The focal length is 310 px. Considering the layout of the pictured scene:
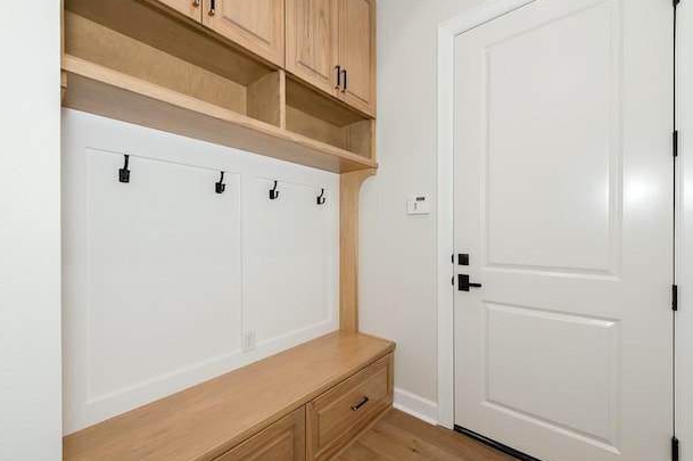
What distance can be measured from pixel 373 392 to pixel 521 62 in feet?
6.43

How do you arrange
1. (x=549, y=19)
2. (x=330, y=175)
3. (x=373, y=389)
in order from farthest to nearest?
(x=330, y=175), (x=373, y=389), (x=549, y=19)

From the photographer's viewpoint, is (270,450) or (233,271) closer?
(270,450)

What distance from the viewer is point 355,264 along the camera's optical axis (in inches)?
86.4

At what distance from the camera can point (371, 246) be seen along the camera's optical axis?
2136 millimetres

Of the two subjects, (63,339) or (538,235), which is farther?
(538,235)

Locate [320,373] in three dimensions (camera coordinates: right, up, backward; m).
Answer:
(-0.13, -0.73, -1.57)

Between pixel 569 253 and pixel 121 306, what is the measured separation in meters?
1.96

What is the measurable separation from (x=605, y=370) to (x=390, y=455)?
107cm

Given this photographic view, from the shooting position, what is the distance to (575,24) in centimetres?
142

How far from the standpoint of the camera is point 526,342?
1543mm

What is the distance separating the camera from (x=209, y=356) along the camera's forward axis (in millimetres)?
1527

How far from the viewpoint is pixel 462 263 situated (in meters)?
1.73

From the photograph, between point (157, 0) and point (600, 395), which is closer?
point (157, 0)

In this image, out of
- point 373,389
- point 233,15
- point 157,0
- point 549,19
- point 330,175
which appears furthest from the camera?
point 330,175

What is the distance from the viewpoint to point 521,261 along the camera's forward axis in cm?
155

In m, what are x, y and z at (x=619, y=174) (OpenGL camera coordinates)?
(1.17, 0.24, -1.32)

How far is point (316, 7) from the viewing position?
1653 mm

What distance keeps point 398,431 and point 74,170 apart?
1971mm

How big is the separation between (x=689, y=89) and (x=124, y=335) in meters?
2.40

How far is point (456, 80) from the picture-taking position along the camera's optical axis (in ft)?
5.77

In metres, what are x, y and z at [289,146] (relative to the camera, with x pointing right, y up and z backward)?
(-0.29, 0.43, -1.58)

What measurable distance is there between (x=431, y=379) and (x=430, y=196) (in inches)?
43.4
